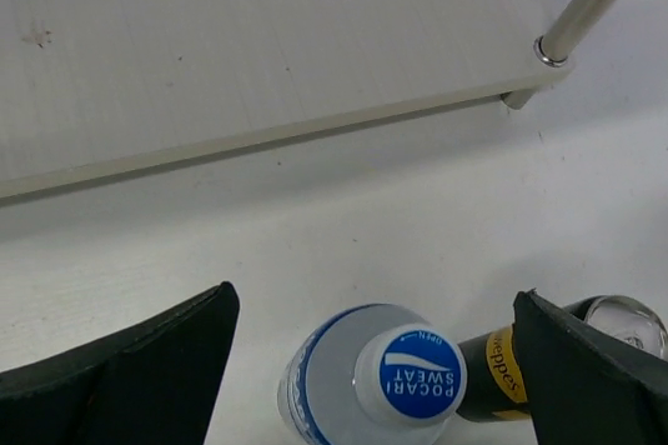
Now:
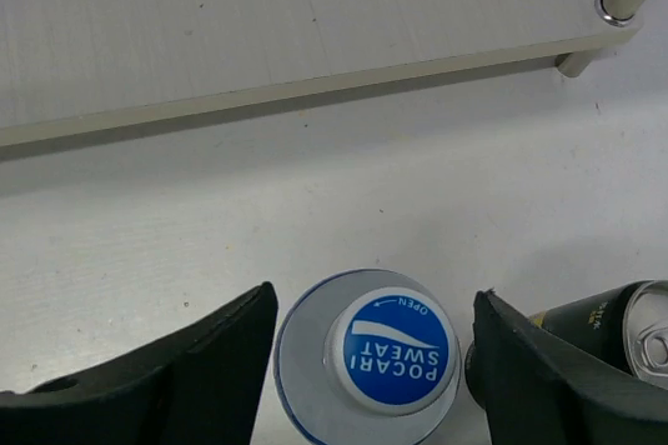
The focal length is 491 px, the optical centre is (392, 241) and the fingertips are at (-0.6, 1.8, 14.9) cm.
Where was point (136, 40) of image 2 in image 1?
[119, 93]
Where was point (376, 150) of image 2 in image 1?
[346, 185]
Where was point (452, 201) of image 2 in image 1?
[418, 228]
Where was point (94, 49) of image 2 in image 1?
[78, 103]
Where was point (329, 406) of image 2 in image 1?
[356, 425]
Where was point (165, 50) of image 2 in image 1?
[148, 102]
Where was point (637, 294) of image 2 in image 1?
[592, 308]
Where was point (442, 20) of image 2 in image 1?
[403, 66]
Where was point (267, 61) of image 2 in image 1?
[246, 110]
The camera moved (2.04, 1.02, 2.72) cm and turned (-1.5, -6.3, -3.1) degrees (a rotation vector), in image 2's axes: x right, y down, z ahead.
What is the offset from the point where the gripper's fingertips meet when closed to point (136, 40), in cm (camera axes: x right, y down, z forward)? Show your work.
In image 1: (119, 93)
Lens distortion: small
Without the rotation = (119, 93) rotated by (1.5, 6.3, 3.1) degrees = (192, 74)
Parallax in x = 192 - 136 = 56 px
Pixels from centre = 192 - 392 = -200 px
Depth = (focal length · move right - pixels from centre · move ahead) / parallax = (491 · 2.04 - (-200) · 2.72) / 56 = (1001.64 - (-544)) / 56 = 1545.64 / 56 = 27.6 cm
Right of the camera ≈ -14.7 cm
Down from the camera ≈ -11.4 cm
From the fingertips = (right, down, depth) - fingertips = (-14.7, -11.4, 27.6) - (-0.6, 1.8, 14.9) = (-14.1, -13.2, 12.7) cm
Would closing now pinch that exact spot? no
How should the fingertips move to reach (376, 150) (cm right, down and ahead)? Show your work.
In image 1: (346, 185)
Lens distortion: small
Without the rotation = (346, 185) rotated by (1.5, 6.3, 3.1) degrees = (403, 171)
Parallax in x = 403 - 376 = 27 px
Pixels from centre = 403 - 392 = 11 px
Depth = (focal length · move right - pixels from centre · move ahead) / parallax = (491 · 2.04 - 11 · 2.72) / 27 = (1001.64 - 29.92) / 27 = 971.72 / 27 = 36.0 cm
Right of the camera = (x - centre x) · depth / focal length = (376 - 392) · 36.0 / 491 = -1.2 cm
Down from the camera = (y - centre y) · depth / focal length = (150 - 241) · 36.0 / 491 = -6.7 cm
From the fingertips = (right, down, depth) - fingertips = (-1.2, -6.7, 36.0) - (-0.6, 1.8, 14.9) = (-0.6, -8.5, 21.1) cm
Would closing now pinch that exact spot? no
